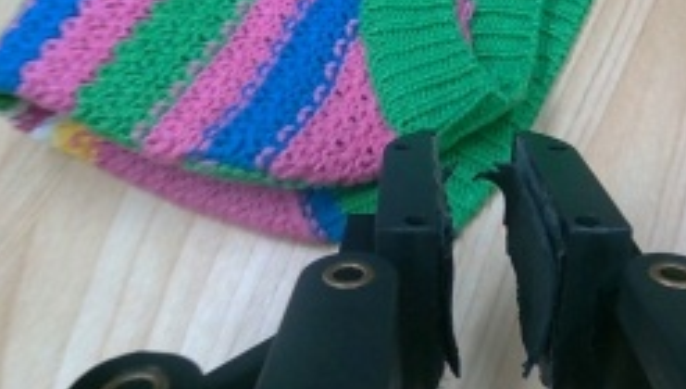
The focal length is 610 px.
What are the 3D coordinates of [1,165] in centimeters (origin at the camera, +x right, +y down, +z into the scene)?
(-9.3, -0.8, 18.2)

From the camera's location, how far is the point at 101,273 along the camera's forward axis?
0.512 ft

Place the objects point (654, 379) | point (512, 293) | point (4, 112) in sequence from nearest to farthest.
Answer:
point (654, 379) → point (512, 293) → point (4, 112)

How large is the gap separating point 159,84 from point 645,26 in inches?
4.61

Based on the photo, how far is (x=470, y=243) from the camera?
0.420 feet

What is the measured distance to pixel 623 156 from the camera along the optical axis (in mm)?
126

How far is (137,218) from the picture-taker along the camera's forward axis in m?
0.16

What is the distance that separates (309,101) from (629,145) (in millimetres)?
73

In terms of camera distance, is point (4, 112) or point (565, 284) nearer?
point (565, 284)

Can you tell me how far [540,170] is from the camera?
87mm

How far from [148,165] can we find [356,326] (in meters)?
0.11

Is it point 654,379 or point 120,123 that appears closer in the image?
point 654,379

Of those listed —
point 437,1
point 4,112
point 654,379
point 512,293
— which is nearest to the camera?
point 654,379

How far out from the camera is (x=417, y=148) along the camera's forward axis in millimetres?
98

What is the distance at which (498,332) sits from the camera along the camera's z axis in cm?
12.1

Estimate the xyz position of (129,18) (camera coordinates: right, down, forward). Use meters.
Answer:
(-0.052, -0.044, 0.158)

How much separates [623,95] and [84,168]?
0.457ft

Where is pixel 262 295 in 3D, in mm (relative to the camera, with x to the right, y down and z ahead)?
(-18, 23, 140)

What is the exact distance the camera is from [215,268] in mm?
147

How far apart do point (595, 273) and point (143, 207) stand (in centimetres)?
12.0

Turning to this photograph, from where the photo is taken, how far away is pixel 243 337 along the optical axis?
138 millimetres

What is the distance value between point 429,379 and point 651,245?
2.54 inches

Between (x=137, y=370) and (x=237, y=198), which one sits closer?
(x=137, y=370)
